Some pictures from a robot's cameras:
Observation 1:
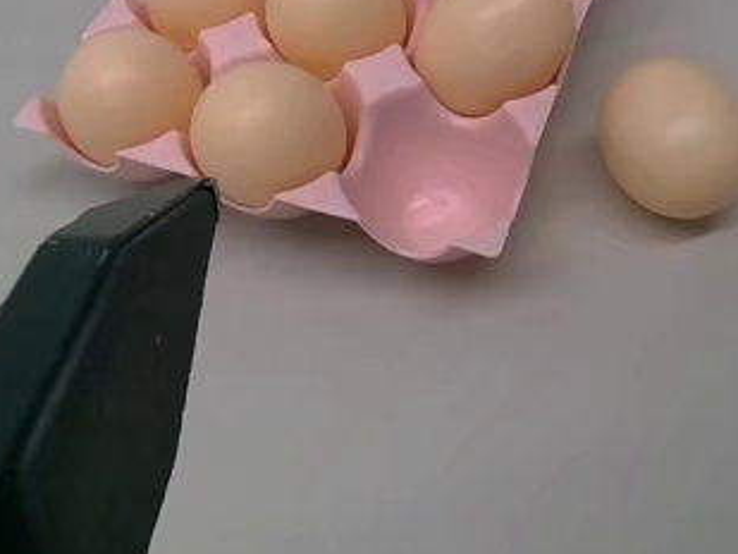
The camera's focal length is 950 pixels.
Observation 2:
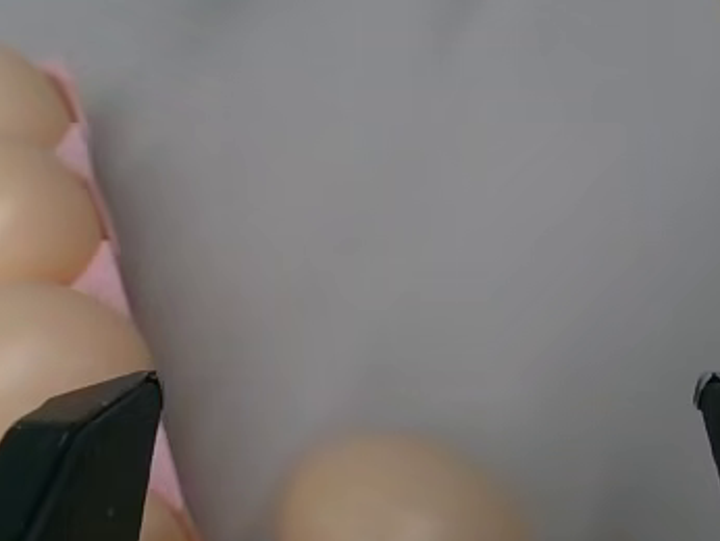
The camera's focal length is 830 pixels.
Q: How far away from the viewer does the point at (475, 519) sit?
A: The point at (475, 519) sits 12.7 cm from the camera.
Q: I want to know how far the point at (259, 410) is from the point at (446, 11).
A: A string stretched from the point at (259, 410) to the point at (446, 11) would measure 13.6 cm.
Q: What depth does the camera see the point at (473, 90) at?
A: The estimated depth of the point at (473, 90) from the camera is 22.8 cm.
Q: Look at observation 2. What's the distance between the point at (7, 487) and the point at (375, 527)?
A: The straight-line distance between the point at (7, 487) and the point at (375, 527) is 7.1 cm.
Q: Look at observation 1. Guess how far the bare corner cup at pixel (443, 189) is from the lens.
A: The range from the camera to the bare corner cup at pixel (443, 189) is 24.6 cm.
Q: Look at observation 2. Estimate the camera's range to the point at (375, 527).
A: Looking through the camera, the point at (375, 527) is about 12.6 cm away.
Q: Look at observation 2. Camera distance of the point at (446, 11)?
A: The point at (446, 11) appears at a camera distance of 24.9 cm.
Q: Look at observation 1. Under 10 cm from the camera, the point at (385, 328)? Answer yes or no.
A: no
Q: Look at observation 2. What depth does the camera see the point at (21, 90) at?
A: Relative to the camera, the point at (21, 90) sits at a depth of 20.4 cm.
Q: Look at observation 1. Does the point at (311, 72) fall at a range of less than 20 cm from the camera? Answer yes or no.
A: no
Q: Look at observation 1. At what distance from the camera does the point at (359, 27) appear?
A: The distance from the camera to the point at (359, 27) comes out to 25.0 cm.
